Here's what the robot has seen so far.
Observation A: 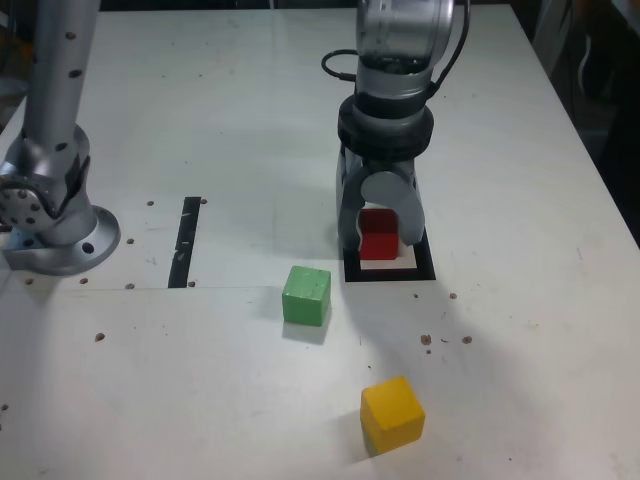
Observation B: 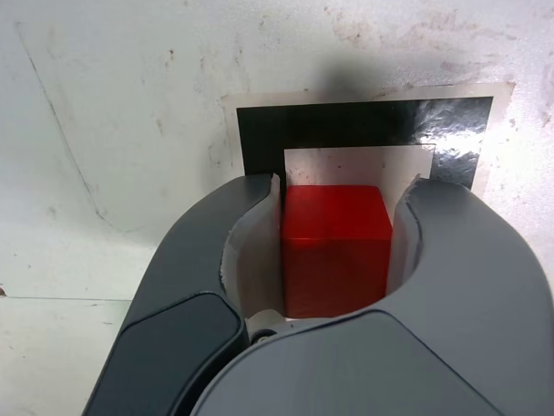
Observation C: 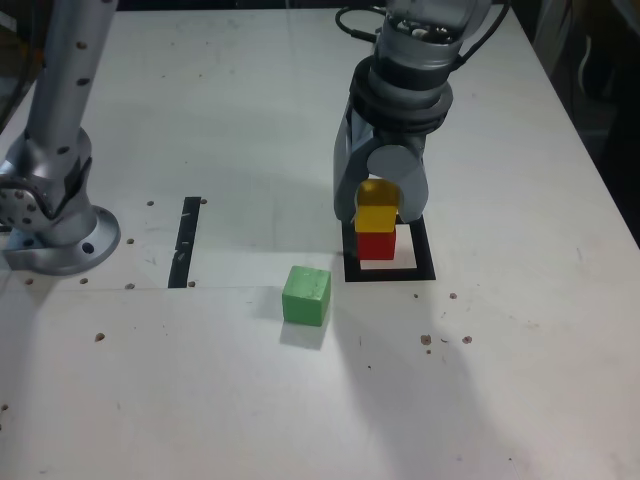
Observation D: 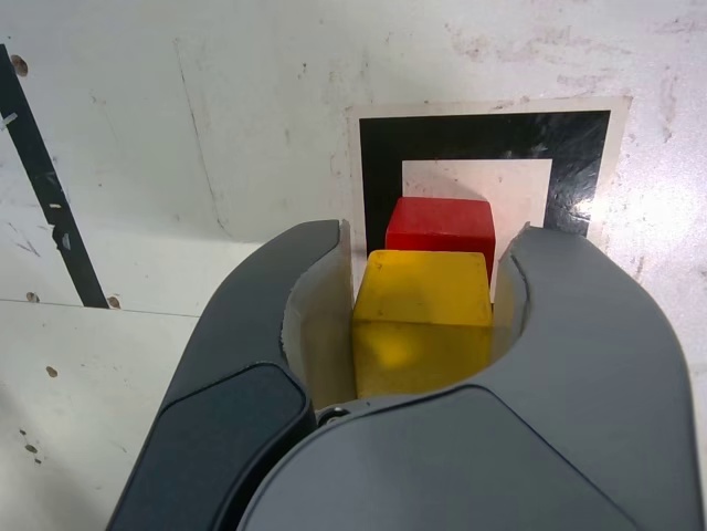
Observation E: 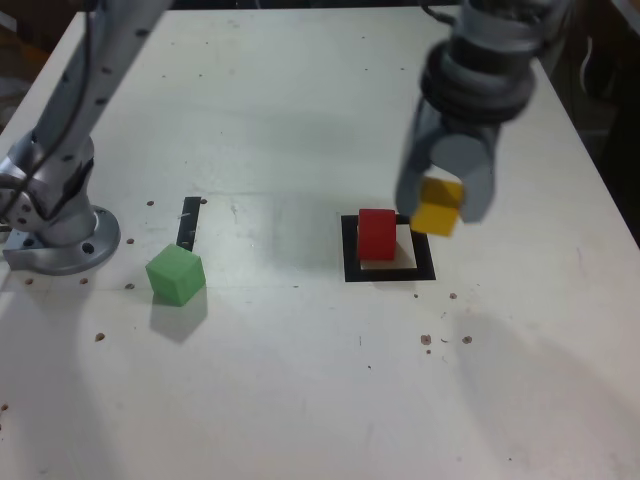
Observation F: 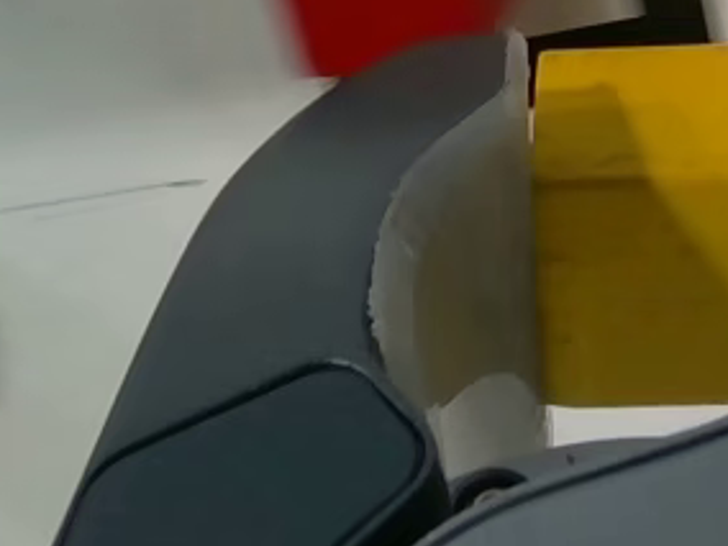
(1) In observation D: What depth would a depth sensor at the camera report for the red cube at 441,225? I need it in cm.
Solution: 16.6 centimetres
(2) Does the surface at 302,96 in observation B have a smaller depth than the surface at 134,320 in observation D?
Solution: yes
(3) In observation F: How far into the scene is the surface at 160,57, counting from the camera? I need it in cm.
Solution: 26.8 centimetres
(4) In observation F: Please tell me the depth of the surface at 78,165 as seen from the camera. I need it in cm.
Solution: 29.8 centimetres
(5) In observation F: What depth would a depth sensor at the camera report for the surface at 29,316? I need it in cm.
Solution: 34.1 centimetres
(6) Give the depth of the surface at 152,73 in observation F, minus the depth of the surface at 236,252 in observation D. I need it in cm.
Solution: 4.0 centimetres
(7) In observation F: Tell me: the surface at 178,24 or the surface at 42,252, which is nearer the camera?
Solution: the surface at 178,24
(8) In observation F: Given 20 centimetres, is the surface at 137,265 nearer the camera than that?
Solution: no
